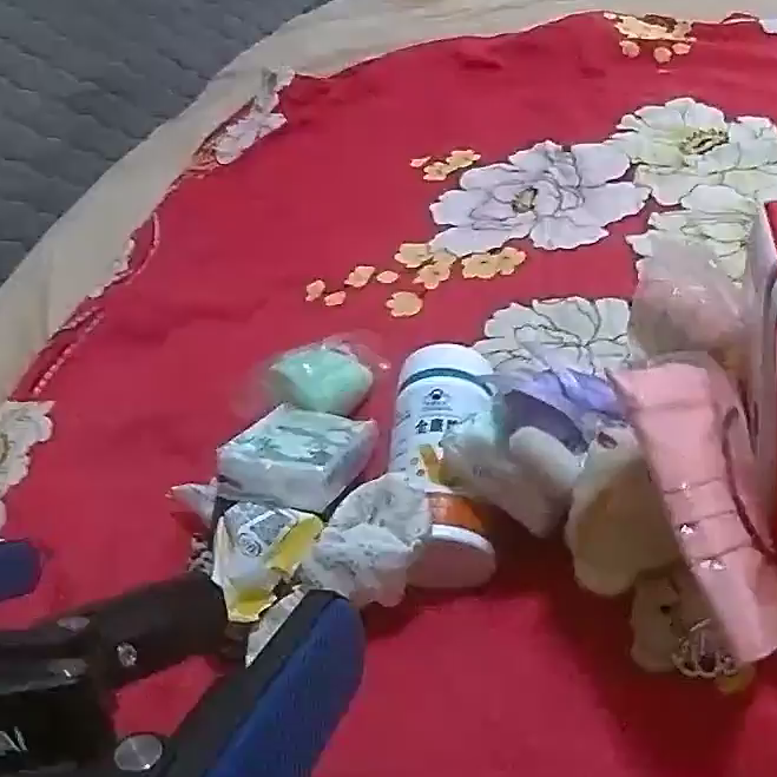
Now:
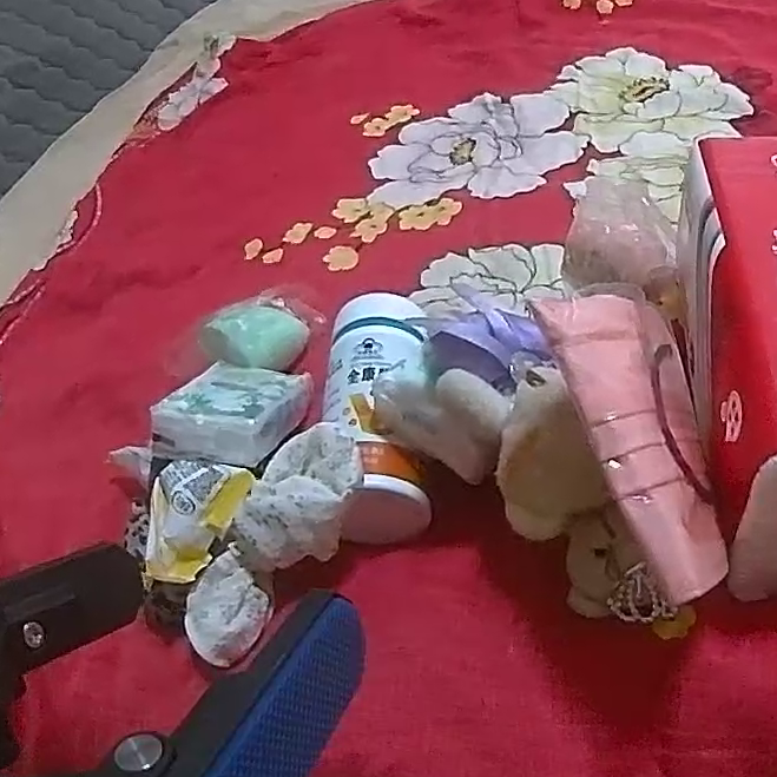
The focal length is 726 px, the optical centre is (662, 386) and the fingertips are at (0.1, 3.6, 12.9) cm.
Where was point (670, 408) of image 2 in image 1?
[740, 475]
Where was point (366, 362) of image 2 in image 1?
[434, 413]
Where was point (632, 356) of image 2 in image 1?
[705, 426]
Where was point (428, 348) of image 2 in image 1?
[499, 404]
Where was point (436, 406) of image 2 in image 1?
[508, 462]
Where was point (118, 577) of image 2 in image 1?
[203, 608]
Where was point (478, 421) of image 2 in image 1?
[549, 479]
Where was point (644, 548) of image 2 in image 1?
[711, 609]
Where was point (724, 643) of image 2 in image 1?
out of view
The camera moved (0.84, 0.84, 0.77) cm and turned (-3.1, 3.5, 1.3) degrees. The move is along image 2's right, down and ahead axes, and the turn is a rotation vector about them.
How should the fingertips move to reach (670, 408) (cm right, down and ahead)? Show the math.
In image 1: (740, 475)
Lens distortion: small
With the camera's turn undone = (740, 475) rotated by (3.1, -3.5, -1.3) degrees = (697, 434)
Shift in x = 697 - 670 = 27 px
Pixels from centre = 697 - 662 = 35 px
Depth = (focal length × move right - pixels from centre × move ahead) / shift = (726 × 0.84 - 35 × 0.77) / 27 = (609.84 - 26.95) / 27 = 582.89 / 27 = 21.6 cm
Right of the camera = (x - centre x) × depth / focal length = (670 - 662) × 21.6 / 726 = 0.2 cm
Down from the camera = (y - centre y) × depth / focal length = (408 - 386) × 21.6 / 726 = 0.7 cm
Offset = (right, down, depth) - fingertips = (0.2, 0.7, 21.6) - (0.1, 3.6, 12.9) = (0.1, -2.9, 8.7) cm
Is that point where the fingertips would close? no
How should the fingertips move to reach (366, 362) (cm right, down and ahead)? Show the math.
In image 1: (434, 413)
Lens distortion: too large to triangulate
Depth by eye ≈ 29.0 cm
Right of the camera ≈ -12.6 cm
Down from the camera ≈ -1.0 cm
Offset = (right, down, depth) - fingertips = (-12.6, -1.0, 29.0) - (0.1, 3.6, 12.9) = (-12.7, -4.6, 16.1) cm
Is that point where the fingertips would close? no
